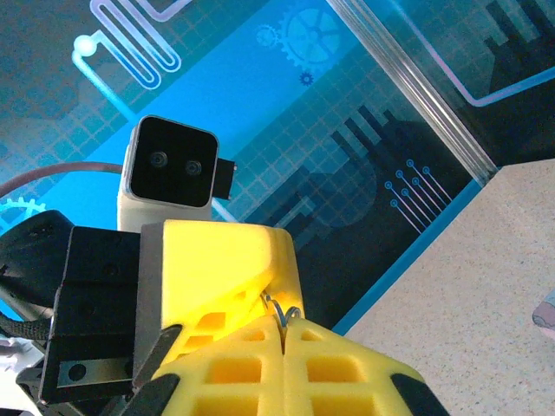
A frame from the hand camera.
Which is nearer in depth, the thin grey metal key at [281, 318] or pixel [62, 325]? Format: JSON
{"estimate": "thin grey metal key at [281, 318]"}
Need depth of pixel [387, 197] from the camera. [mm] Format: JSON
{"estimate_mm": 766}
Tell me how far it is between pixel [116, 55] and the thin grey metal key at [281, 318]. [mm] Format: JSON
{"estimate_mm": 742}
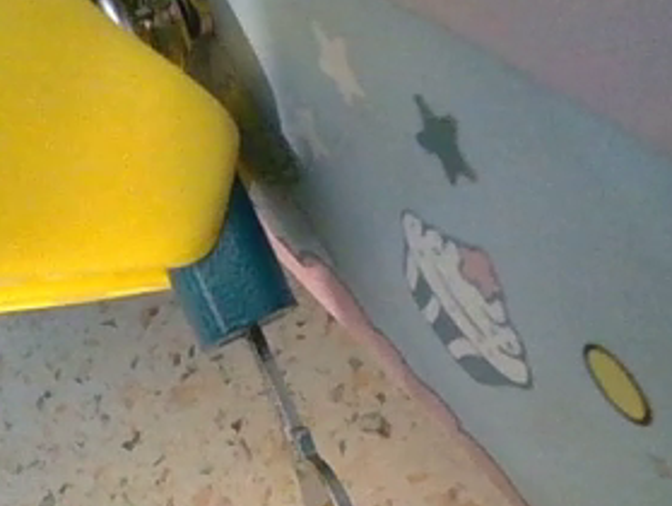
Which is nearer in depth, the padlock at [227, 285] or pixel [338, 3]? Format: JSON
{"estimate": "pixel [338, 3]"}
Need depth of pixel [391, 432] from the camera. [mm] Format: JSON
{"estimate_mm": 143}
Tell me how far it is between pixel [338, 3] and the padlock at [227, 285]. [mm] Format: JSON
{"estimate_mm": 37}
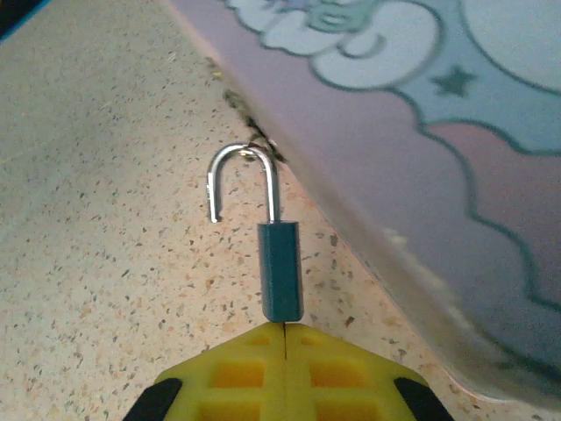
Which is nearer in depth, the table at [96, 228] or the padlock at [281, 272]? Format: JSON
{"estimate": "padlock"}
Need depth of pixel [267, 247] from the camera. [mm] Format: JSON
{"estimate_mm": 85}
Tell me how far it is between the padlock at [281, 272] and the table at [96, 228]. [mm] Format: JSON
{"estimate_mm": 136}
